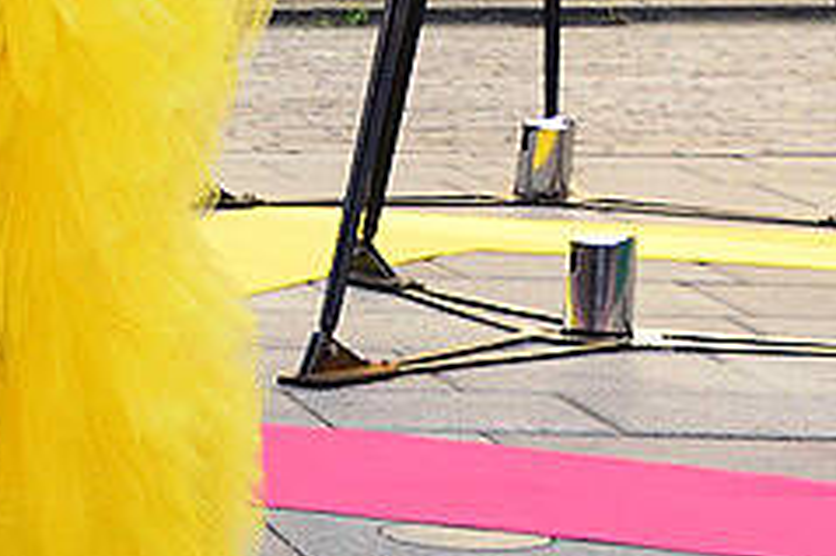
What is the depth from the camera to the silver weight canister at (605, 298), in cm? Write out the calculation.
Edge pixels: (602, 234), (599, 348)
Real span across the line of sight ~ 29.1 cm
Span in the image = sqrt((602 - 599)**2 + (348 - 234)**2) = 114 px
Focal length ~ 3850 px
Depth = focal length * real span / span in the image = 3850 * 29.1 / 114 = 982.8 cm
